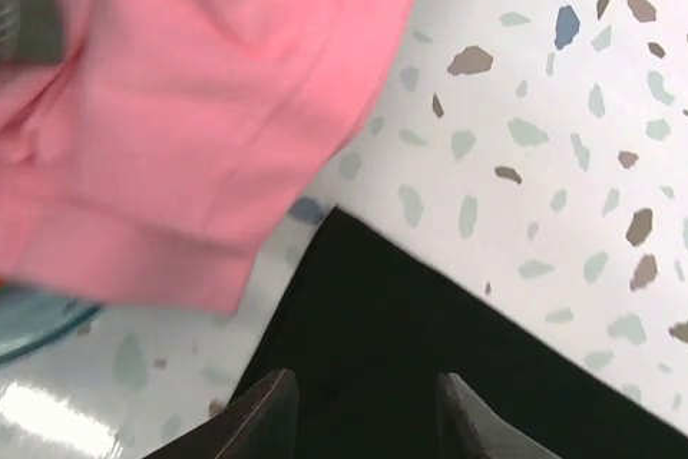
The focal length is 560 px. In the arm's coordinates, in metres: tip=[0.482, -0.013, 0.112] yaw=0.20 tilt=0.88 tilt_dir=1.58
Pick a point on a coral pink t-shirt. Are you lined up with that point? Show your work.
Coral pink t-shirt: pixel (172, 101)
Spot straight below the gripper: (323, 351)
Offset right in the picture ≈ -0.049 m
Offset up in the picture ≈ 0.071 m
Picture right, in the arm's axes = (cos(yaw), sin(yaw)) = (cos(0.20), sin(0.20)) = (0.980, 0.199)
Picture up, in the arm's axes = (-sin(yaw), cos(yaw)) = (-0.199, 0.980)
Move = offset right × picture right + offset up × picture up = -0.049 × (0.980, 0.199) + 0.071 × (-0.199, 0.980) = (-0.062, 0.060) m
New position = tip + move = (0.482, -0.013) + (-0.062, 0.060) = (0.420, 0.047) m
Length of the move = √((-0.062)² + 0.060²) = 0.086 m
Lined up (within 0.02 m)? 0.086 ≥ 0.02, so no
